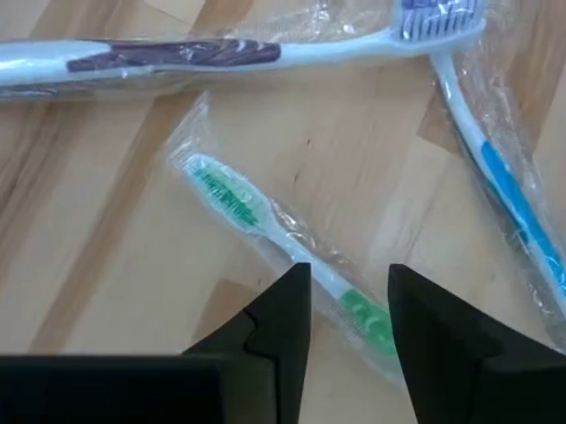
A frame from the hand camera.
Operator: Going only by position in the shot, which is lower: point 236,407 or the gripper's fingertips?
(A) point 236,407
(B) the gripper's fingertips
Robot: (A) point 236,407
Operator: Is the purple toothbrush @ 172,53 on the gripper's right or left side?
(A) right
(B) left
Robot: (B) left
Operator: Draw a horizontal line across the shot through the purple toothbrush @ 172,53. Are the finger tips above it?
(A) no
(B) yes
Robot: (A) no
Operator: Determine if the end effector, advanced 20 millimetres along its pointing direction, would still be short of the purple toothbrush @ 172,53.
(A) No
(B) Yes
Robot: (B) Yes
